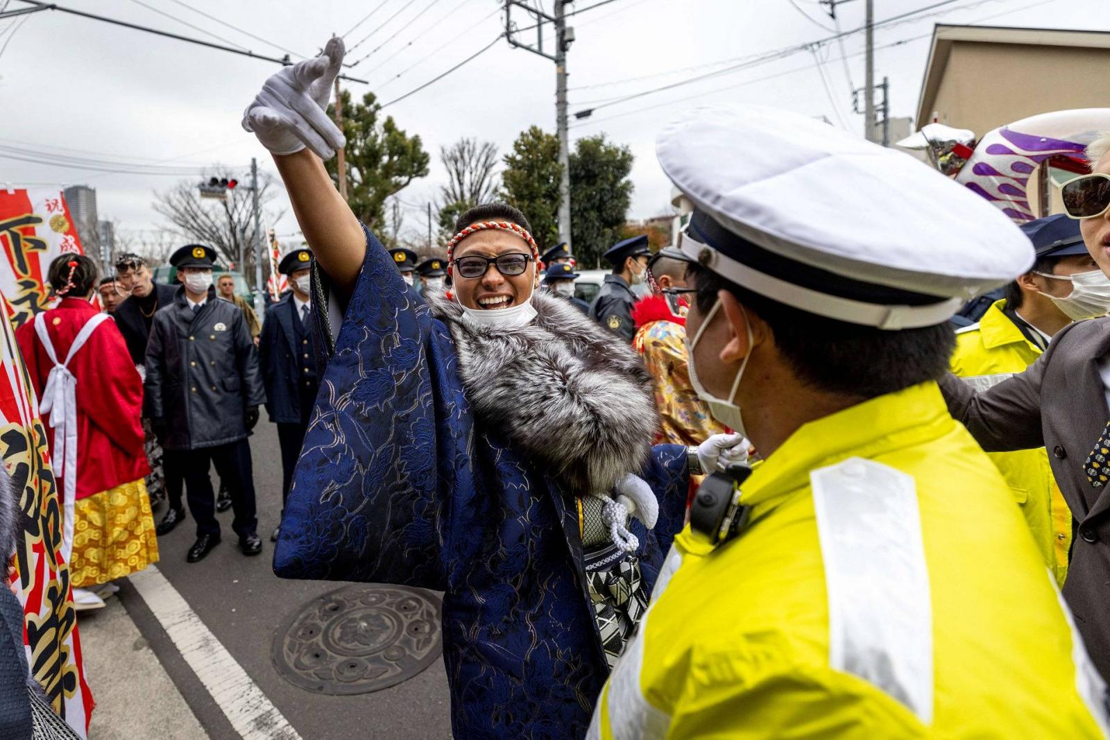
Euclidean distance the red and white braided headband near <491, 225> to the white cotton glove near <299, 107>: 48.3 cm
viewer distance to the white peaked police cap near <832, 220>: 59.3 cm
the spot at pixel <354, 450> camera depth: 98.2 cm
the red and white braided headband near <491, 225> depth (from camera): 133.5 cm
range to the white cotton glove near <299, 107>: 89.9 cm
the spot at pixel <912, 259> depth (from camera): 58.0 cm
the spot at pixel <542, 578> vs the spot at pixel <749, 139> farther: the spot at pixel <542, 578>
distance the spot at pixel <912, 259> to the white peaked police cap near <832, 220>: 6.8 cm
